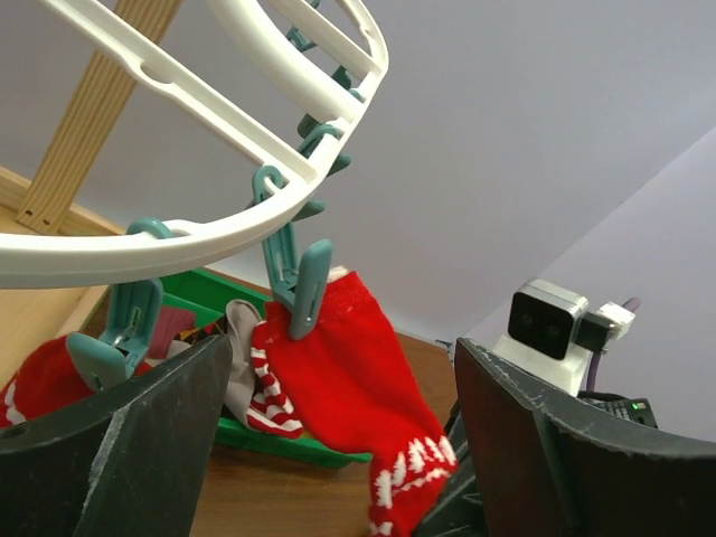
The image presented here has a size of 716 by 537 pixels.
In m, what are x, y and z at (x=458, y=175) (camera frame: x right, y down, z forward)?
(0.168, -0.176, 0.790)

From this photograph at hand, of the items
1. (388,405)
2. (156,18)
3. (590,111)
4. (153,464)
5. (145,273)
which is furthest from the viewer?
(590,111)

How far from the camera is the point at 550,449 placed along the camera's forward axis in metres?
0.073

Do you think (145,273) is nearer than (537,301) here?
Yes

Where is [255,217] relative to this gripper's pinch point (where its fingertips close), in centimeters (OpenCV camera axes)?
(-3.3, -4.5, 1.6)

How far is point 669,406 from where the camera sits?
2.511 ft

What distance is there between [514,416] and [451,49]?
0.653 metres

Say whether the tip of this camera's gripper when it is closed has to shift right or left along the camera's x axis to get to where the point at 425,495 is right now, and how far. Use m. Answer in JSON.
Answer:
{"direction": "right", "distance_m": 0.036}

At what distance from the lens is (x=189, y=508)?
112 mm

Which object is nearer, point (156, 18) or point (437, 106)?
point (156, 18)

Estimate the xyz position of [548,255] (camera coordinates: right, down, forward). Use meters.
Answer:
(0.429, -0.039, 1.016)

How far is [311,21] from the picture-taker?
0.273m

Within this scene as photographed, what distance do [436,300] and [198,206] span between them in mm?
572

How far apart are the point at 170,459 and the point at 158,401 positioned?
0.017 m

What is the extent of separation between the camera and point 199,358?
0.118 m

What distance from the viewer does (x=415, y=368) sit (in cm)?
96.8

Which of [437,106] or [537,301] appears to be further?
[437,106]

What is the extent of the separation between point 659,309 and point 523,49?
549mm

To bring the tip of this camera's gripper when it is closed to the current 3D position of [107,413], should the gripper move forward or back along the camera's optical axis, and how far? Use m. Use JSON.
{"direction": "back", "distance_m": 0.068}

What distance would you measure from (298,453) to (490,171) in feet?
1.899

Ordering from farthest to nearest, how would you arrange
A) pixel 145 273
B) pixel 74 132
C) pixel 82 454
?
pixel 74 132, pixel 145 273, pixel 82 454

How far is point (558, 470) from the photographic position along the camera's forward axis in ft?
0.231

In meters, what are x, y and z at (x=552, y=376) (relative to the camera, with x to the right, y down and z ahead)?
(0.119, 0.066, 0.275)

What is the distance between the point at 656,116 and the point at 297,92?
844 millimetres

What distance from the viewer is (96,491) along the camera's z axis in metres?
0.072

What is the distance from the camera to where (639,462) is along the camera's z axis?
0.165ft

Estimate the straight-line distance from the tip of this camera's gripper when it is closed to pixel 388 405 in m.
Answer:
0.075
